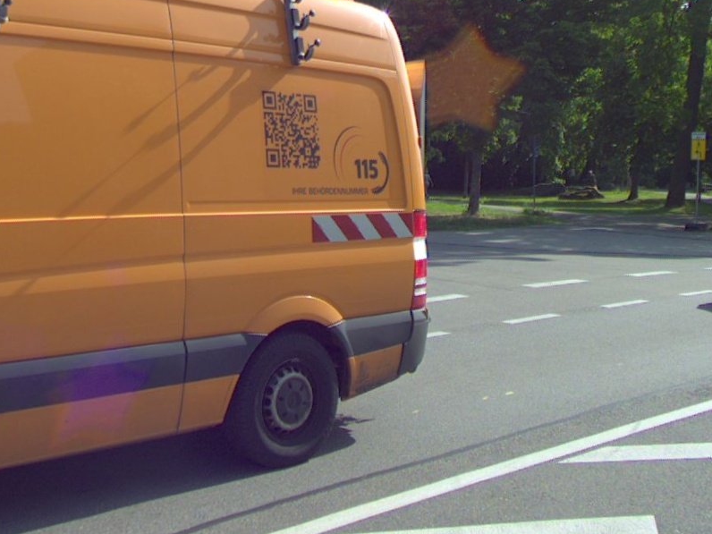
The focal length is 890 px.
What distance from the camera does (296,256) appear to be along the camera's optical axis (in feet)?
15.6

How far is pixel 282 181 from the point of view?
185 inches

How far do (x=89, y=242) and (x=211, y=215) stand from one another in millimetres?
702

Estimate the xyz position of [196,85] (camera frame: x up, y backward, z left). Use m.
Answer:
(0.87, -4.32, 0.80)

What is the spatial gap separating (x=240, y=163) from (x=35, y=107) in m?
1.15

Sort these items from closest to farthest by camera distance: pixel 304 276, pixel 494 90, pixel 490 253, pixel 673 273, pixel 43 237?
1. pixel 43 237
2. pixel 304 276
3. pixel 673 273
4. pixel 490 253
5. pixel 494 90

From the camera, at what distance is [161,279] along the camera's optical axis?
4135 mm

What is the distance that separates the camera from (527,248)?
20.5 meters

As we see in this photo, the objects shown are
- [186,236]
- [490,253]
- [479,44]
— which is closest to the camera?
[186,236]

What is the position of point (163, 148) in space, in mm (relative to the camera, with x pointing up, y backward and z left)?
(540, -4155, 926)

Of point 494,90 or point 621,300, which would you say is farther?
point 494,90

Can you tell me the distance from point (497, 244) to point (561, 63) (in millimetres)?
11848

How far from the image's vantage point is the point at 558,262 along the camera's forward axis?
54.2 feet

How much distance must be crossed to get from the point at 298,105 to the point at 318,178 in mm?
407

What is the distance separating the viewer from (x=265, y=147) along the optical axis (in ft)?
15.2

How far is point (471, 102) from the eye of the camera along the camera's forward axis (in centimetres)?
3142

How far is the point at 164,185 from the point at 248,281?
25.9 inches

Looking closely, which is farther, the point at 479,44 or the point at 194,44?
the point at 479,44

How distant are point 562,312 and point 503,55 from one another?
20250 mm

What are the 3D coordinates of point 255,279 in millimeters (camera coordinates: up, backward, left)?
(-61, -4522, 515)

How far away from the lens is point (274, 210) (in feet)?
15.3

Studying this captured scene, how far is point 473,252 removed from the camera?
1841 cm

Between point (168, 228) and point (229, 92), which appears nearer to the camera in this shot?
point (168, 228)
